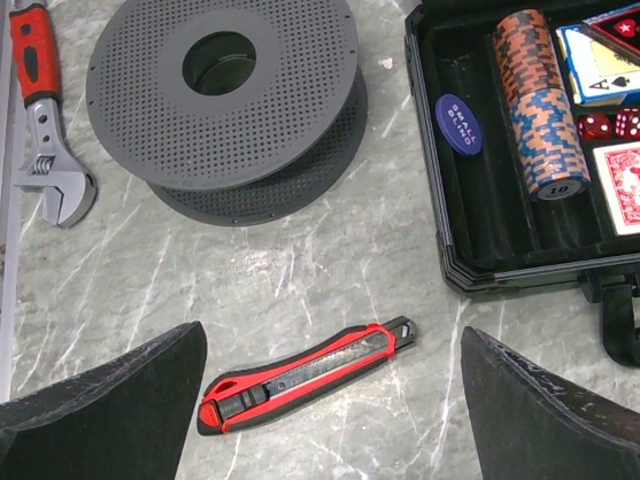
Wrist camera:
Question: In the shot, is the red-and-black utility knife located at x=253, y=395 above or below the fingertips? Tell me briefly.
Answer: The red-and-black utility knife located at x=253, y=395 appears below the fingertips in the shot.

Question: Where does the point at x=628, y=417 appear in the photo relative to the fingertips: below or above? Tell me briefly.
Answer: In the photo, the point at x=628, y=417 is below the fingertips.

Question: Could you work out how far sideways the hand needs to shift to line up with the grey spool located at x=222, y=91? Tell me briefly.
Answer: I'd say 3.7 in to the left.

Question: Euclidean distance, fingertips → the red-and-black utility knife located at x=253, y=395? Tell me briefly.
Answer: The red-and-black utility knife located at x=253, y=395 is 7.9 in away.

